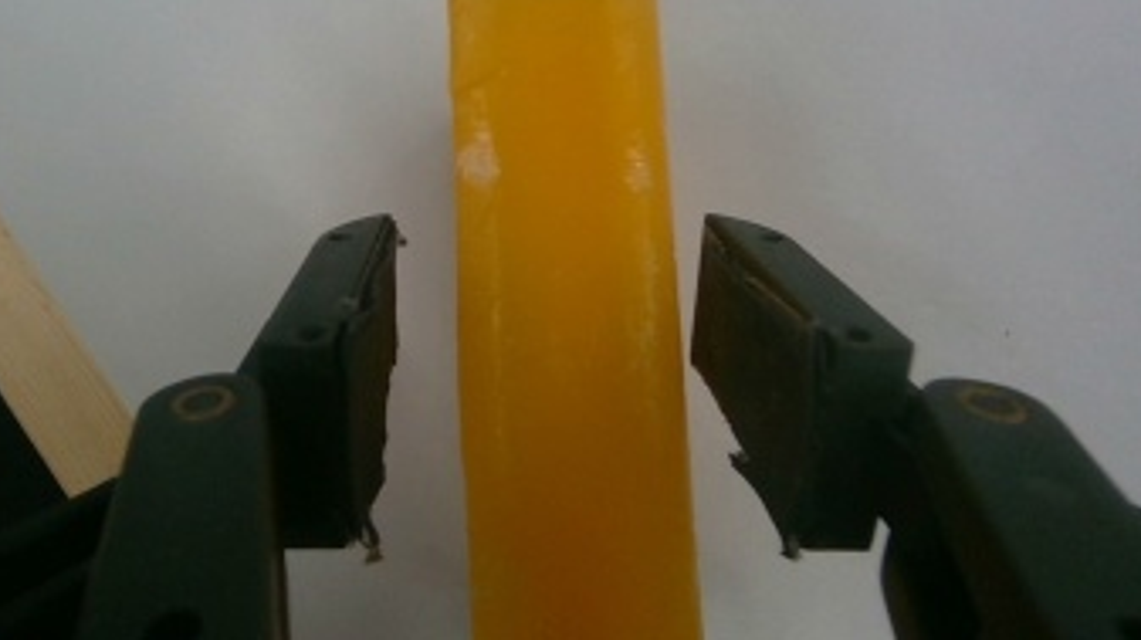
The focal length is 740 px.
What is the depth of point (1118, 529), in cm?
5.3
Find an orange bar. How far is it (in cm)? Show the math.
Pixel: (570, 350)
Edges: (459, 308), (676, 293)
Span in pixels = sqrt((676 - 459)^2 + (308 - 293)^2) = 218 px
Real span ≈ 2.7 cm
Depth = focal length * real span / span in pixels = 740 * 2.7 / 218 = 9.2 cm
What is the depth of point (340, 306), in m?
0.080
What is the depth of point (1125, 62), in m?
0.153
